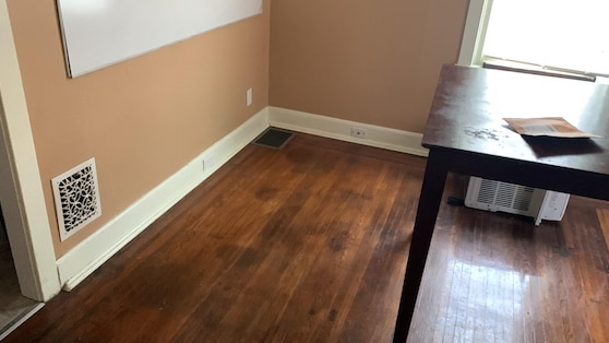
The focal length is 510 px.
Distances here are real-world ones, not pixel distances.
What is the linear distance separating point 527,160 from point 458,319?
0.87 m

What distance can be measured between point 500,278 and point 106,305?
1675 millimetres

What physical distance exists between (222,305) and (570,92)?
5.44 ft

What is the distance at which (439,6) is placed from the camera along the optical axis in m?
3.02

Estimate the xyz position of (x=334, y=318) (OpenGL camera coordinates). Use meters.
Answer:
(0.12, -0.57, -1.99)

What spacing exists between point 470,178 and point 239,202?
1262mm

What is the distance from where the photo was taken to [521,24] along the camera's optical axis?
3.02 m

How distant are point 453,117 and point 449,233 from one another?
1.04 m

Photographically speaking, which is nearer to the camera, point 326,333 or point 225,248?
point 326,333

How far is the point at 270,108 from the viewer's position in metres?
3.70

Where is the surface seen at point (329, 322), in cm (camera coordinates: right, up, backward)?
(10, -58, -196)

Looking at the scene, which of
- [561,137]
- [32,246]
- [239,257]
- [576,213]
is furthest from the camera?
[576,213]

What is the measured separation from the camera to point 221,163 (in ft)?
10.2

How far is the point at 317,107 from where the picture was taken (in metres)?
3.57

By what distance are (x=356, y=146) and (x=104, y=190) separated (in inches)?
70.0

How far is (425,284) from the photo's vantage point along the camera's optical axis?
2.20 meters

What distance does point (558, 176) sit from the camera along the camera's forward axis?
1408mm

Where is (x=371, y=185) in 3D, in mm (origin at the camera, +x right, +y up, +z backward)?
(397, -81, -3001)

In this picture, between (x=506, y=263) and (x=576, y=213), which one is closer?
(x=506, y=263)

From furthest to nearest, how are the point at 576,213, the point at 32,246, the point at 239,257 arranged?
1. the point at 576,213
2. the point at 239,257
3. the point at 32,246

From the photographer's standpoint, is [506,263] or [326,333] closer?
[326,333]

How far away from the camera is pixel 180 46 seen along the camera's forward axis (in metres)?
2.50

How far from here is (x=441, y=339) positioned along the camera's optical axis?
1919 millimetres
